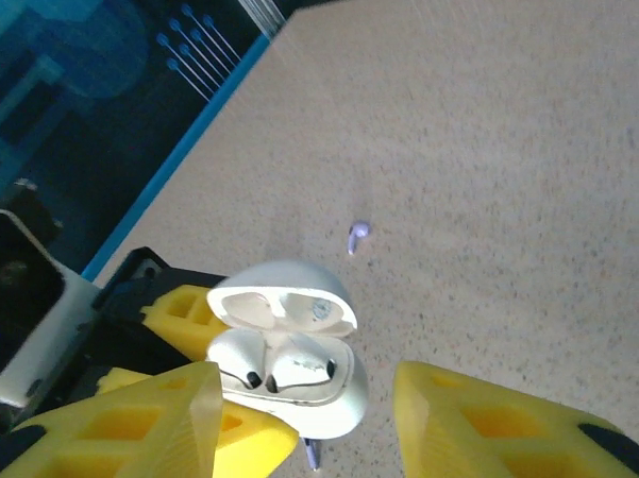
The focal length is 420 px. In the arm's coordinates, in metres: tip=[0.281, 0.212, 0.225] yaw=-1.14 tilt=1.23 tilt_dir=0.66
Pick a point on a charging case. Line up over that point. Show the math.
Charging case: pixel (325, 398)
Where the gripper would land: (336, 398)
Offset right in the image ≈ -0.002 m
Offset up in the image ≈ 0.000 m
Image right, in the arm's axes = (cos(yaw), sin(yaw)) = (cos(-1.14), sin(-1.14)) = (0.418, -0.909)
Image up, in the arm's axes = (-sin(yaw), cos(yaw)) = (0.909, 0.418)
Move = offset right * image right + offset up * image up = -0.002 * (0.418, -0.909) + 0.000 * (0.909, 0.418) = (-0.001, 0.002) m
Goal = tip + move = (0.281, 0.212) + (-0.001, 0.002) = (0.280, 0.214) m
Length of the move = sqrt((-0.001)^2 + 0.002^2) = 0.002 m
Lined up before moving (within 0.02 m)? 0.002 < 0.02, so yes
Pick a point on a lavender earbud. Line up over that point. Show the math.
Lavender earbud: pixel (357, 235)
Where the gripper would land: (336, 398)
Offset right in the image ≈ -0.074 m, ignoring height (the point only appears right of the landing spot because of the viewpoint)
Offset up in the image ≈ 0.215 m
Image right, in the arm's axes = (cos(yaw), sin(yaw)) = (cos(-1.14), sin(-1.14)) = (0.418, -0.909)
Image up, in the arm's axes = (-sin(yaw), cos(yaw)) = (0.909, 0.418)
Move = offset right * image right + offset up * image up = -0.074 * (0.418, -0.909) + 0.215 * (0.909, 0.418) = (0.165, 0.157) m
Goal = tip + move = (0.281, 0.212) + (0.165, 0.157) = (0.446, 0.369) m
Length of the move = sqrt(0.165^2 + 0.157^2) = 0.228 m
Lined up before moving (within 0.02 m)? 0.228 >= 0.02, so no
